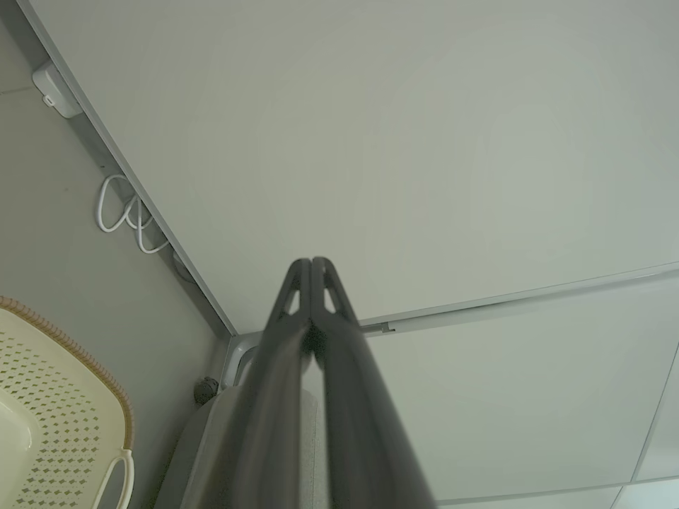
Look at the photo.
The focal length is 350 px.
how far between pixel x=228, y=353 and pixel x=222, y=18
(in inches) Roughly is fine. 31 in or so.
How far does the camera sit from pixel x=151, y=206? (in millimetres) Approximately 733 mm.
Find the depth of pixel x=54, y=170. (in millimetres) Roughly 587 mm.
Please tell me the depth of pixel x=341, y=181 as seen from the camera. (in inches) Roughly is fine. It's roughly 28 in from the lens.
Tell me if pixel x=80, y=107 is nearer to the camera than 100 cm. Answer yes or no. Yes.
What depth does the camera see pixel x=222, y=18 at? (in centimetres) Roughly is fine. It's roughly 53 cm from the lens.
